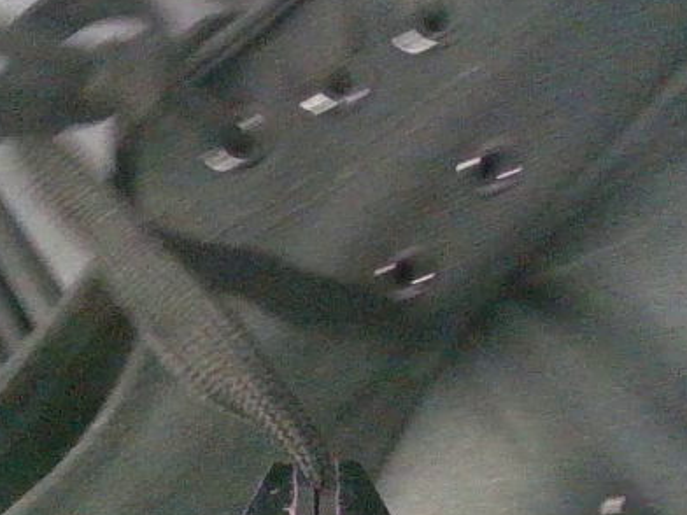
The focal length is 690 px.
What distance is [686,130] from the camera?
0.398ft

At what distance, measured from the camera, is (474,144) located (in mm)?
99

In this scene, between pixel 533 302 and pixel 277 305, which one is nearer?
pixel 277 305

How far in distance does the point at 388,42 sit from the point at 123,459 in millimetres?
74

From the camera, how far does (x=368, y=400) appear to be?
0.385ft

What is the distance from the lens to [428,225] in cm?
10.1

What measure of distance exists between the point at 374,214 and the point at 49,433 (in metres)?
0.074

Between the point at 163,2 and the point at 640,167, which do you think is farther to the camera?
the point at 163,2

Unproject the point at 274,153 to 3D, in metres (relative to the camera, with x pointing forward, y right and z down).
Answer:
(0.099, -0.010, -0.015)

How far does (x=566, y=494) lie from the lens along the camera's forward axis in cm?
12.6

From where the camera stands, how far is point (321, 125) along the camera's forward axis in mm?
99

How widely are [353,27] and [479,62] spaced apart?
19 mm

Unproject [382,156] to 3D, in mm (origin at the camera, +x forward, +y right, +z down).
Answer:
(98, 5, -14)

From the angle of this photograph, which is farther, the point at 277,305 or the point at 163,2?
the point at 163,2

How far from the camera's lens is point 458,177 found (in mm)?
100

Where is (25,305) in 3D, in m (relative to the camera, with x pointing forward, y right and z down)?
(0.223, -0.107, 0.016)

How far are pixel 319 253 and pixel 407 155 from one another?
0.019 meters

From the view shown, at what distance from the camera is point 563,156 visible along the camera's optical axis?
102mm

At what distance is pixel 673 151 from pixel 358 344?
0.069 meters

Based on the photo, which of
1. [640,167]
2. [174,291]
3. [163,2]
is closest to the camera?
[174,291]

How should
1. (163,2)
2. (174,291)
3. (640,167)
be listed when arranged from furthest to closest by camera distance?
(163,2)
(640,167)
(174,291)

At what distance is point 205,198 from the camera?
3.89 inches

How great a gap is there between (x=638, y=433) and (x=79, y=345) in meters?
0.099
